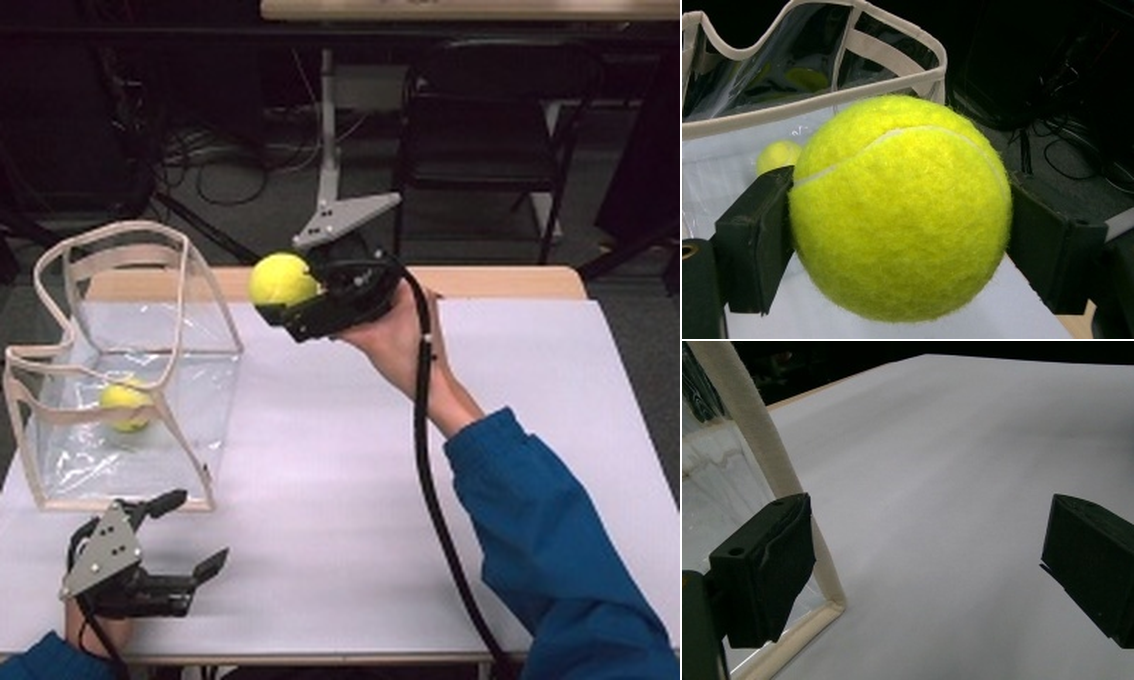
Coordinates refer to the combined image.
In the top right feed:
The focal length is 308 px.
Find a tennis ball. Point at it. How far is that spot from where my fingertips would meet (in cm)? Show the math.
Where the fingertips would meet: at (893, 192), depth ~ 11.2 cm
Tennis ball: at (903, 208), depth ~ 7.1 cm
Ahead = object depth - fingertip depth = 7.1 - 11.2 = -4.1 cm
Right of the fingertips ~ -0.1 cm
Down from the fingertips ~ 0.1 cm
Distance = sqrt(ahead**2 + right**2 + down**2) = sqrt((-4.1)**2 + (-0.1)**2 + 0.1**2) = 4.1 cm
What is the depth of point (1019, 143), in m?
1.554
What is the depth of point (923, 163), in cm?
7.2
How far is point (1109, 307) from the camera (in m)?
0.064
